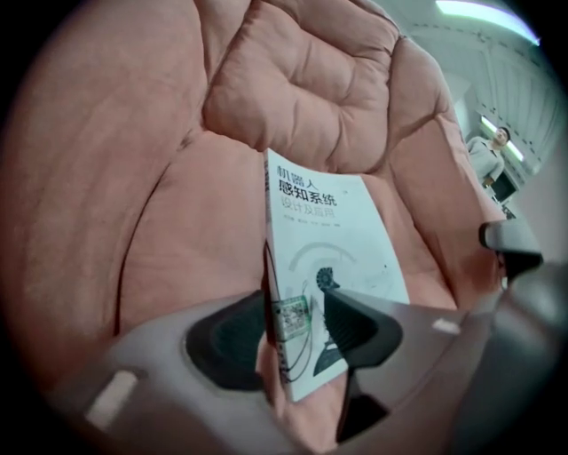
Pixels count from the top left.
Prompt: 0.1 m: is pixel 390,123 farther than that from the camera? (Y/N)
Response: Y

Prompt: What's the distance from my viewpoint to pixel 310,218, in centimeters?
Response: around 15.4 cm

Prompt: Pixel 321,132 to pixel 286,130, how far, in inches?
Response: around 2.7 in

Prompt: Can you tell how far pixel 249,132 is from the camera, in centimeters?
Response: around 15.5 cm

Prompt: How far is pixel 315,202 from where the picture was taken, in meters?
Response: around 0.170 m

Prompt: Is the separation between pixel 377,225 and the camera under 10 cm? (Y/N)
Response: N

